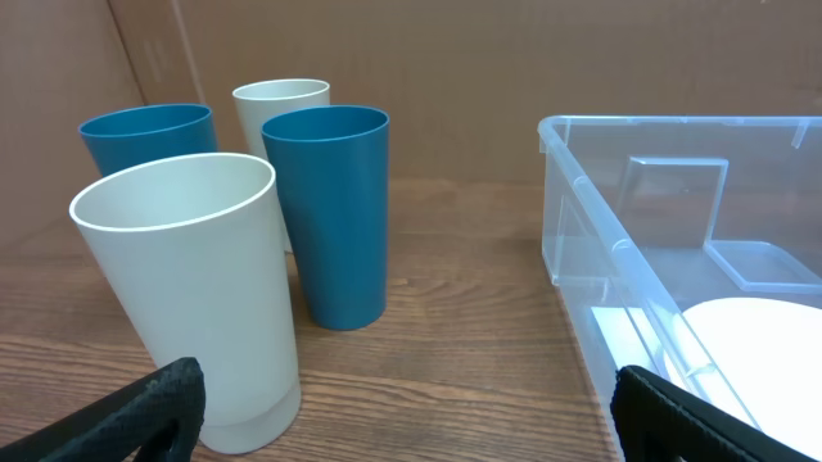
Hey, quick one: is the white cup at 189,316 or the blue cup at 326,140 closer to the gripper's fingertips?
white cup
If the container at 683,217 were picked up and set down at the white cup at 189,316, which way would it have moved across the image: left or right?
left
Answer farther or closer: relative to the camera, which way must the white cup at 189,316 move to reach the container at 683,217?
farther
I need the image direction: is the white cup at 189,316 up or down from the container at 683,217 in this shot?
down
